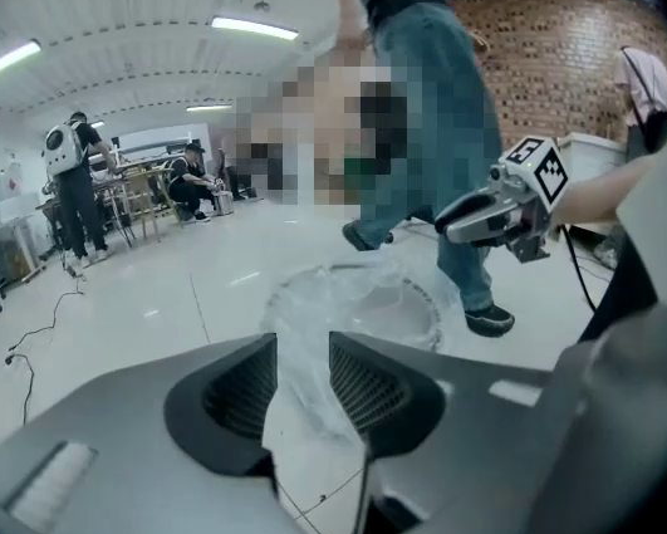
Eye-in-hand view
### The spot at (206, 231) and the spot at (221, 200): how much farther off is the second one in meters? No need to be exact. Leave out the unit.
0.6

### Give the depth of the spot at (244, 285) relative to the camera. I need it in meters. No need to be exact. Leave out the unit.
0.8

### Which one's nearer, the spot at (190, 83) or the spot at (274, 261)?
spot at (274, 261)

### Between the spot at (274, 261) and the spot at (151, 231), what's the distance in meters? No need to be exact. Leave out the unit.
2.3

